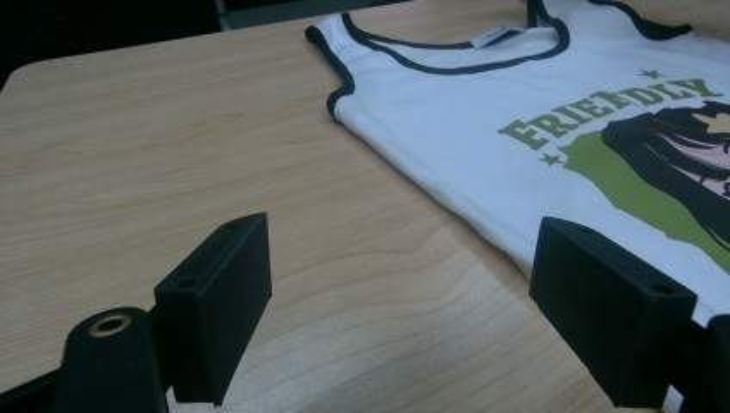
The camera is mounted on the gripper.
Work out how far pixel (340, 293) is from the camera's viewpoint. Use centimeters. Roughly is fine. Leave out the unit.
15
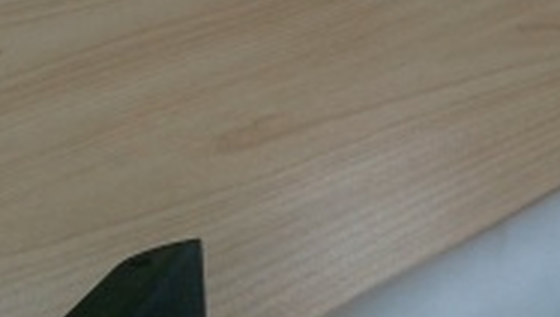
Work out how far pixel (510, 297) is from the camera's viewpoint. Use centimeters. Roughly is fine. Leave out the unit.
11
